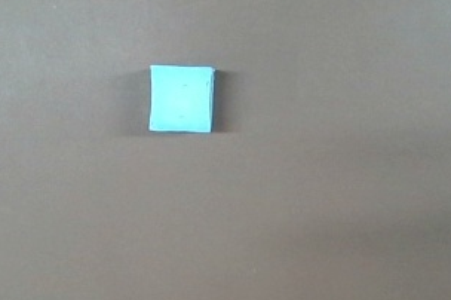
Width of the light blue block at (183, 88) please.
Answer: Maybe 0.058 meters.
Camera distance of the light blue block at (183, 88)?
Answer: Around 0.542 meters.
